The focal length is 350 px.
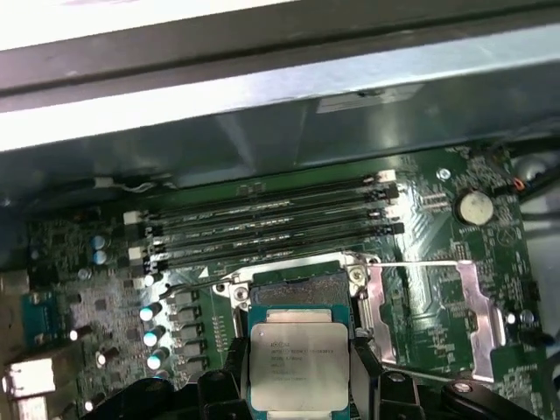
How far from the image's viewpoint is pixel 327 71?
0.06 meters

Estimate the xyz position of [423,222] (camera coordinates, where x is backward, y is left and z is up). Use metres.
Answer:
(-0.214, -0.089, -0.005)

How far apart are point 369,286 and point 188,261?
4.33 inches

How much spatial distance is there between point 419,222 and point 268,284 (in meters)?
0.10

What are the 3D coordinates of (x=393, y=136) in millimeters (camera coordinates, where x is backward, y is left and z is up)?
(-168, -56, 38)

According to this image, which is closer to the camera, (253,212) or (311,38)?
(311,38)

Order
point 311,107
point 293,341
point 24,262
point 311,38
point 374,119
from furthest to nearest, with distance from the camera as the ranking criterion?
point 24,262 → point 293,341 → point 374,119 → point 311,107 → point 311,38

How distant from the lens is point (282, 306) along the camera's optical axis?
0.16 m

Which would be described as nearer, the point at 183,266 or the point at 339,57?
the point at 339,57

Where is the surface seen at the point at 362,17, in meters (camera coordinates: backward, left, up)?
(-0.063, -0.015, 0.036)

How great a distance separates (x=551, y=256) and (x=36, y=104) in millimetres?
283

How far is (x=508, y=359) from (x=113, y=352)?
9.52 inches

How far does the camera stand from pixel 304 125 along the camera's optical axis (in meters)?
0.12

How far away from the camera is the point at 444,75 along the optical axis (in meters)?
0.06

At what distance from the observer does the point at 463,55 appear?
0.06 meters

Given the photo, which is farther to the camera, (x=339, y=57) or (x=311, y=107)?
(x=311, y=107)

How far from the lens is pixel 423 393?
108 mm

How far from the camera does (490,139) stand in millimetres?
211

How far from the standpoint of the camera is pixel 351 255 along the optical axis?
8.22 inches

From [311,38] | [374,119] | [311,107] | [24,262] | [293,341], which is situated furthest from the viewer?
[24,262]

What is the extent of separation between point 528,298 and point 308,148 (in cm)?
17.0

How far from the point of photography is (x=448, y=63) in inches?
2.51

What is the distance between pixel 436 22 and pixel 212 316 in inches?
7.55
